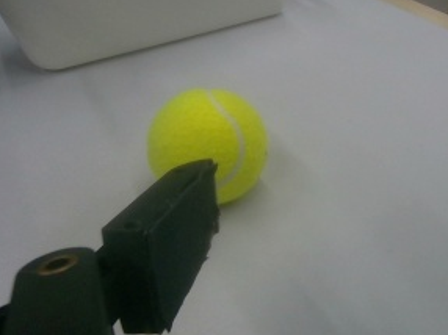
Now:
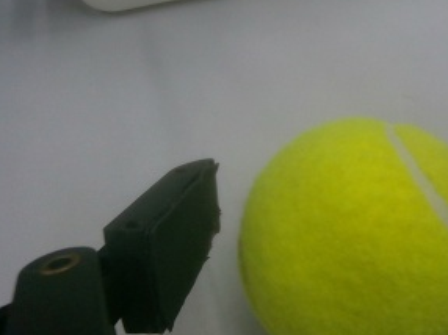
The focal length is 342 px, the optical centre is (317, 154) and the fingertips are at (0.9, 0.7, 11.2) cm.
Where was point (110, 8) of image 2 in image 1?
[56, 67]
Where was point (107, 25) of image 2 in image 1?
[54, 80]
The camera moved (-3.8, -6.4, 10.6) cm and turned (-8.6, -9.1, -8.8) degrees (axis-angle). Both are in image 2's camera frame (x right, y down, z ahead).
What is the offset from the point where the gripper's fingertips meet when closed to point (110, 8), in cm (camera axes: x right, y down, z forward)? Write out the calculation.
Same point in image 1: (56, 67)
Lens distortion: small
With the camera's turn undone = (56, 67) rotated by (8.6, 9.1, 8.8) degrees = (140, -13)
Disparity in x = 140 - 110 = 30 px
Pixels from centre = 140 - 317 = -177 px
Depth = (focal length × move right - pixels from centre × move ahead) / disparity = (342 × (-3.8) - (-177) × 10.6) / 30 = (-1299.6 - (-1876.2)) / 30 = 576.6 / 30 = 19.2 cm
Right of the camera ≈ -11.7 cm
Down from the camera ≈ -8.4 cm
From the fingertips = (right, down, depth) - fingertips = (-11.7, -8.4, 19.2) - (0.9, 0.7, 11.2) = (-12.6, -9.1, 8.0) cm
If I closed now, would that point be between the fingertips? no
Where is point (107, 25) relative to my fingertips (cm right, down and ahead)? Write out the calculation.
Same point in image 1: (54, 80)
Lens distortion: small
With the camera's turn undone = (54, 80) rotated by (8.6, 9.1, 8.8) degrees = (138, 0)
Disparity in x = 138 - 107 = 31 px
Pixels from centre = 138 - 317 = -179 px
Depth = (focal length × move right - pixels from centre × move ahead) / disparity = (342 × (-3.8) - (-179) × 10.6) / 31 = (-1299.6 - (-1897.4)) / 31 = 597.8 / 31 = 19.3 cm
Right of the camera ≈ -12.0 cm
Down from the camera ≈ -7.4 cm
From the fingertips = (right, down, depth) - fingertips = (-12.0, -7.4, 19.3) - (0.9, 0.7, 11.2) = (-12.9, -8.1, 8.1) cm
If I closed now, would that point be between the fingertips? no
